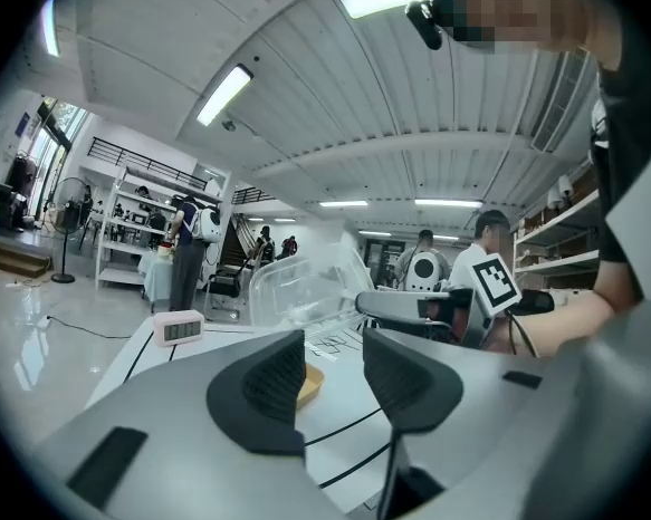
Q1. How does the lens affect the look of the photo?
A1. The wide fisheye lens makes straight lines look curved and leaves the corners dark.

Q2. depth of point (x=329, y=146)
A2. 2.50 m.

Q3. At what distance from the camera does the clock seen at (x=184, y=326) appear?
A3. 0.39 m.

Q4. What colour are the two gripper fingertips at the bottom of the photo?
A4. Black or dark grey

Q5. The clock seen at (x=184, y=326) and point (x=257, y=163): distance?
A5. 4.01 m.

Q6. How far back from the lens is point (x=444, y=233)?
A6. 4.49 m.

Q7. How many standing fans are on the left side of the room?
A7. One

